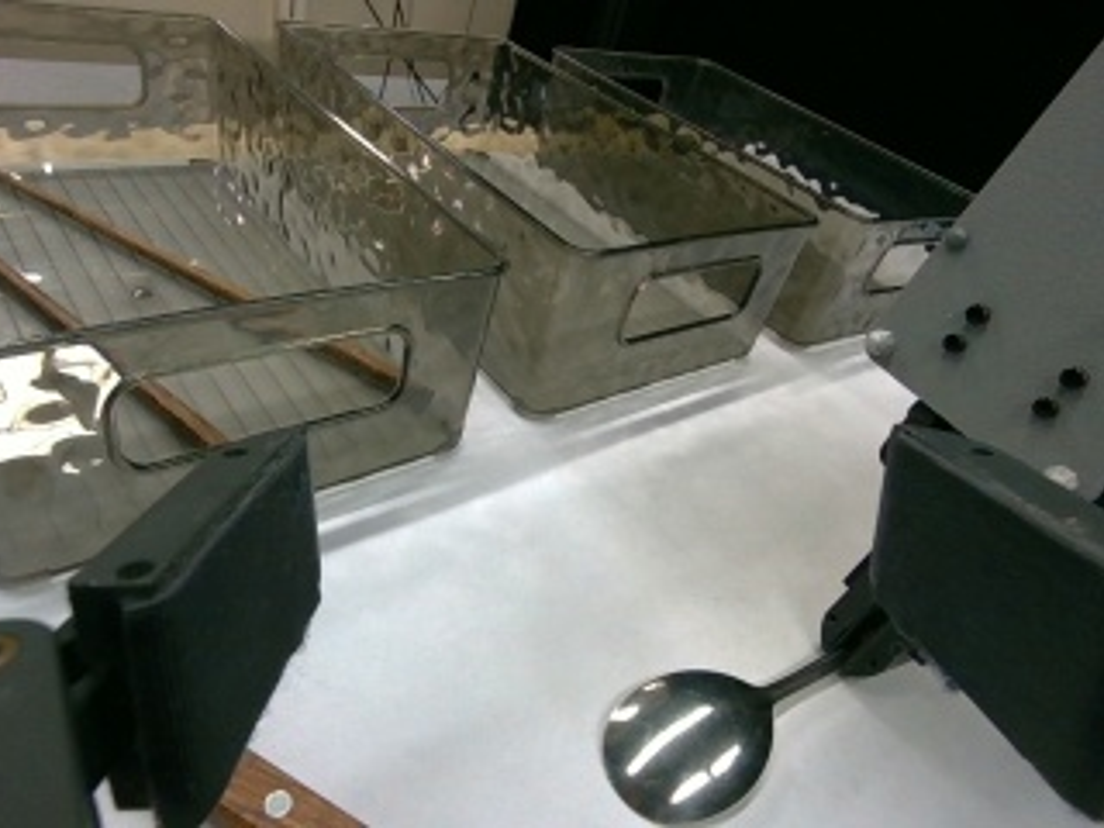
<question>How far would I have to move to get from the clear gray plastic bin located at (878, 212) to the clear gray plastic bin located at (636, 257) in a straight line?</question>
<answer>0.311 meters.</answer>
